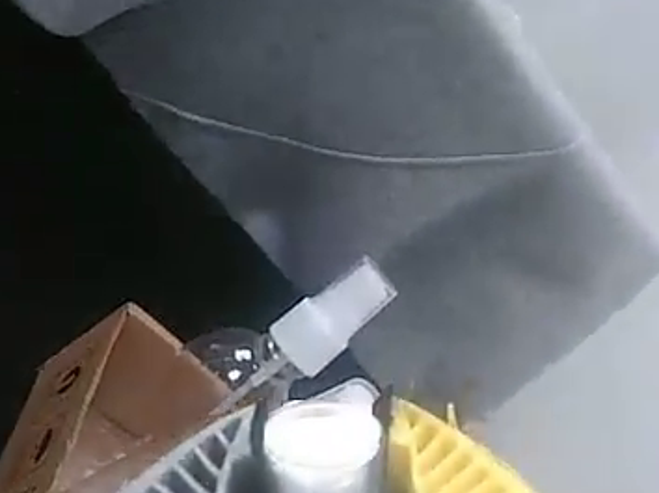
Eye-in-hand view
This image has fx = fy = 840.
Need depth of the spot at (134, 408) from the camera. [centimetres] 35.4 cm
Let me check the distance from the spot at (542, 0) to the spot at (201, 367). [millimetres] 824 mm
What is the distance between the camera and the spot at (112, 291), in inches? 15.9 in
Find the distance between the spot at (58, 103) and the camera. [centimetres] 44.1 cm
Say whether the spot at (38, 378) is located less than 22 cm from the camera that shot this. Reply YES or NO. NO
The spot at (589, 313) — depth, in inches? 23.8 in
